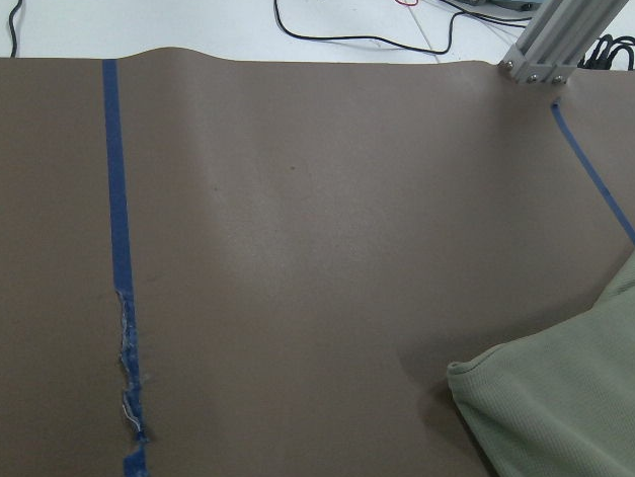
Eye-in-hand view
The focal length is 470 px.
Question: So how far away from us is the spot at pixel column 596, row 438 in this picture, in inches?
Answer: 11.3

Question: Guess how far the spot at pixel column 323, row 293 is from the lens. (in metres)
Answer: 0.299

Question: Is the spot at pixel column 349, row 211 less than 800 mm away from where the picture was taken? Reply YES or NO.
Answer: YES.

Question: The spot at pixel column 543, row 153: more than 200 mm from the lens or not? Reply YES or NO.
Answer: YES.

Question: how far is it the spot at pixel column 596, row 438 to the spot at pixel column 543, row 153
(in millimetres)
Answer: 243

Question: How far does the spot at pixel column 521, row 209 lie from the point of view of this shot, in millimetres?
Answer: 379

